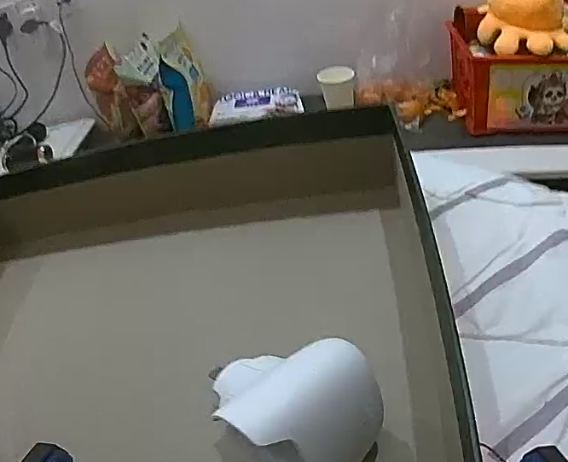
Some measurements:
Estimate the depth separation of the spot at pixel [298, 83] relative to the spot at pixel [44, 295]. approx. 85.0 centimetres
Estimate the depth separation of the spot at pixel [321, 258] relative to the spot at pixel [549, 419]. approx. 9.3 centimetres
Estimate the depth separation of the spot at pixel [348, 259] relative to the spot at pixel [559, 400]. approx. 8.5 centimetres
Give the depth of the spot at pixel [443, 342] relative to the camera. approx. 17.0 centimetres
